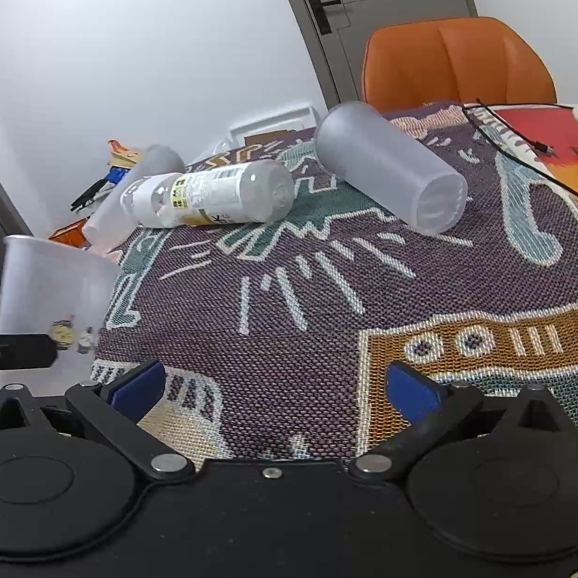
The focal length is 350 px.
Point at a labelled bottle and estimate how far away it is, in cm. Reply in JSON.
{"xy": [256, 191], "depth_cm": 31.0}
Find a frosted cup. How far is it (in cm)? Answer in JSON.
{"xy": [56, 288], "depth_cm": 16.2}
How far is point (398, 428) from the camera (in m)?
0.145
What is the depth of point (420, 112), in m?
0.464
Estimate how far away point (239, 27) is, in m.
1.350
